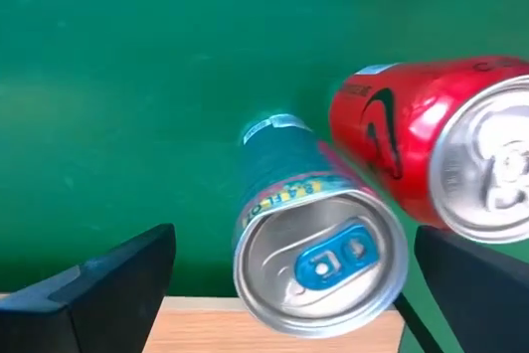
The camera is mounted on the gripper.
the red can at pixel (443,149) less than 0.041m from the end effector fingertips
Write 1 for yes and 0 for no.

0

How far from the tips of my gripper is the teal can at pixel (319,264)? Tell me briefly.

Right now, the teal can at pixel (319,264) is 12mm from the gripper tips.

